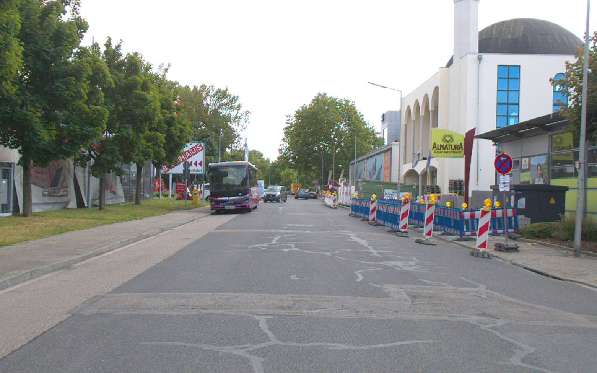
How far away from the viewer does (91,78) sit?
24.0 meters

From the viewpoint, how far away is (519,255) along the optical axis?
17.3 meters

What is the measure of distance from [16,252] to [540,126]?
26143mm

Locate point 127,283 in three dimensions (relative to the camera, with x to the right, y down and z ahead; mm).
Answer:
(-2786, 1510, 9986)

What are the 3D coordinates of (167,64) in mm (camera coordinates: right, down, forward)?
(-9209, -8194, 43255)

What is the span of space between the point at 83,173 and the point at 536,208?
24.6 m

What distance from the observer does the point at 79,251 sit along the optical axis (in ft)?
47.6

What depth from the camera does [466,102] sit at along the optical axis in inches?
1899

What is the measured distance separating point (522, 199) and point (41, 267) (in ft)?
67.2

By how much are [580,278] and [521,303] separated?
458 cm

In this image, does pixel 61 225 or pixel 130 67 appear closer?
pixel 61 225

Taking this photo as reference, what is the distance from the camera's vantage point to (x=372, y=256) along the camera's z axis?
1465cm

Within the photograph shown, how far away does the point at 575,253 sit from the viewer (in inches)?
681

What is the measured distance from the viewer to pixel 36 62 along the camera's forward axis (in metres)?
21.2

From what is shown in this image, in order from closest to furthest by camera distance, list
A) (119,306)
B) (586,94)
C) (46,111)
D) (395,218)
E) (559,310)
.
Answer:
(119,306) → (559,310) → (586,94) → (46,111) → (395,218)

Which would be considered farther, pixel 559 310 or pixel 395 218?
pixel 395 218

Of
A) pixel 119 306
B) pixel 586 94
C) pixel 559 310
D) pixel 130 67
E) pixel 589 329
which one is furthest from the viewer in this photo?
pixel 130 67

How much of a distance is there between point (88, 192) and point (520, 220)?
79.8ft

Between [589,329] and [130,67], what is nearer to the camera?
[589,329]

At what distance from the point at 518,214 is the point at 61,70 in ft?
59.3

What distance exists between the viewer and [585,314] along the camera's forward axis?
865cm

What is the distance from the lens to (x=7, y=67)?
1389cm

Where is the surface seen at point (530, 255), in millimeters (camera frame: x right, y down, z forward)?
(6393, 1819, 17212)
